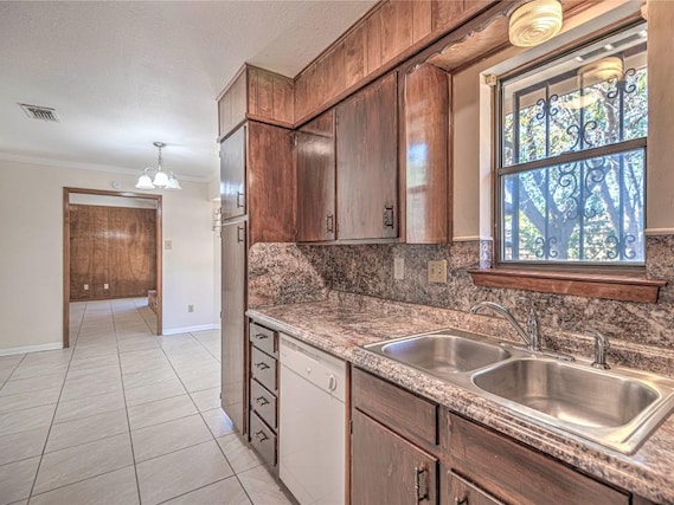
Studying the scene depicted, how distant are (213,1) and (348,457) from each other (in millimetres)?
2073

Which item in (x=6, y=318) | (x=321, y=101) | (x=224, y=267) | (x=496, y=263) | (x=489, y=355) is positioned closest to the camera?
(x=489, y=355)

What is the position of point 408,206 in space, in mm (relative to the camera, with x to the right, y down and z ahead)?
(325, -210, 1568)

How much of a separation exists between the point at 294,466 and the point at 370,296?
1008 mm

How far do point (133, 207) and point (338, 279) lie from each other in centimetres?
832

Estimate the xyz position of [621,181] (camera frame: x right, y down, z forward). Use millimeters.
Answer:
(1057, -264, 1245)

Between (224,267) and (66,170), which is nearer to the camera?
(224,267)

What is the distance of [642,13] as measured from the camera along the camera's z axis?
1.12 metres

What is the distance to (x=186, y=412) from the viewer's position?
2845mm

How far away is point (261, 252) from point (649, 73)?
2.00 metres

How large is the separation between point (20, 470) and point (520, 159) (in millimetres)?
3257

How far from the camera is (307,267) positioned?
99.0 inches

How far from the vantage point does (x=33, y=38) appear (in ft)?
6.42

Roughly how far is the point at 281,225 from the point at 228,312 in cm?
79

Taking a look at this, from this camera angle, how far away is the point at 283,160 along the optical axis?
2369 mm

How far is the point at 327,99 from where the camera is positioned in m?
2.00

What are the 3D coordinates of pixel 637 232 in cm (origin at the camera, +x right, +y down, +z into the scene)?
(107, -7, 119)

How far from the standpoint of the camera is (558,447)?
694 millimetres

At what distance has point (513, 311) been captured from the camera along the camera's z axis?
1434 mm

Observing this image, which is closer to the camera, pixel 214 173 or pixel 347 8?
pixel 347 8

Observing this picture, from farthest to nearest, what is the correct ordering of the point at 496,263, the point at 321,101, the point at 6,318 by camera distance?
1. the point at 6,318
2. the point at 321,101
3. the point at 496,263

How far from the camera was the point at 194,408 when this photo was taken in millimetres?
2907

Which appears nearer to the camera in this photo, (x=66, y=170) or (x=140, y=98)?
(x=140, y=98)
